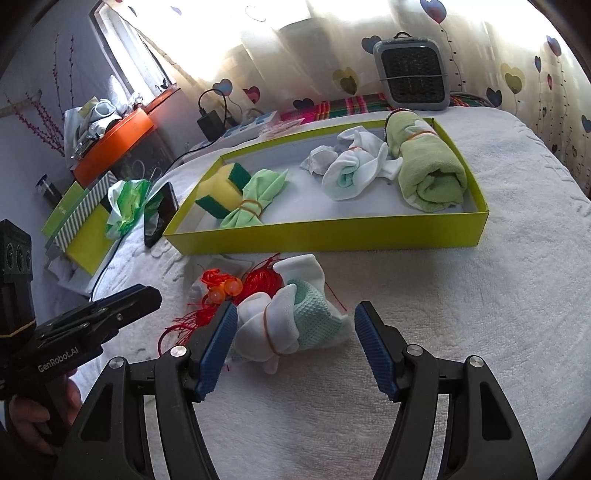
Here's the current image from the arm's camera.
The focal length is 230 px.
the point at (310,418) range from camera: 0.099 m
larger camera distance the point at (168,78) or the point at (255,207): the point at (168,78)
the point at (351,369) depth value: 0.111 m
